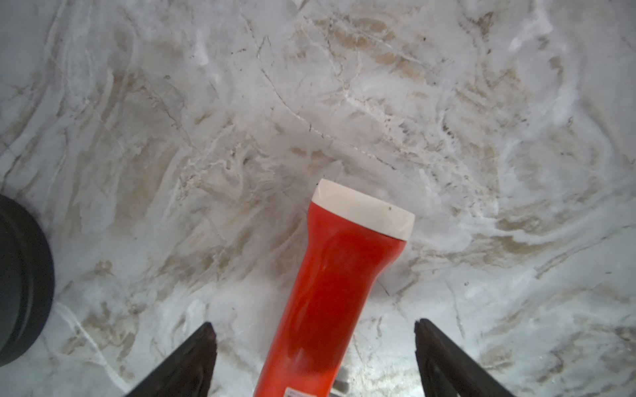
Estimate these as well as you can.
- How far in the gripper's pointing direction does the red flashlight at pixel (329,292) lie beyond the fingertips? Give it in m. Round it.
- 0.01m in the pointing direction.
